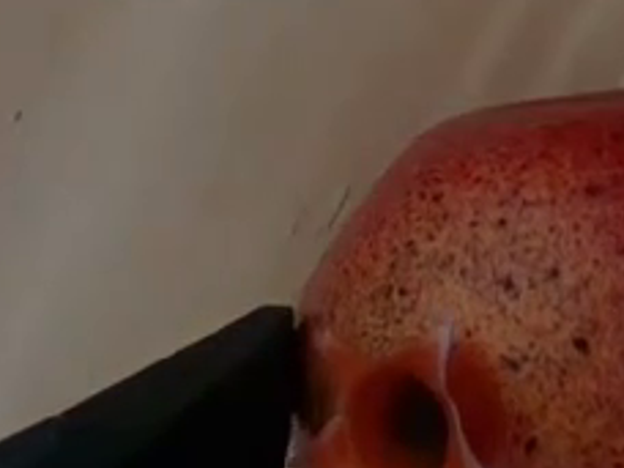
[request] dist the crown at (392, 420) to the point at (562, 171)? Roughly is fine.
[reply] ~31 mm
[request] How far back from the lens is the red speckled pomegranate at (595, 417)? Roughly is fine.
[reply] ~83 mm
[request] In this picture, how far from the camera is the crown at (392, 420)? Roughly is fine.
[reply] ~92 mm
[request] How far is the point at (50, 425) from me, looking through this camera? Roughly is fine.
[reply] ~80 mm
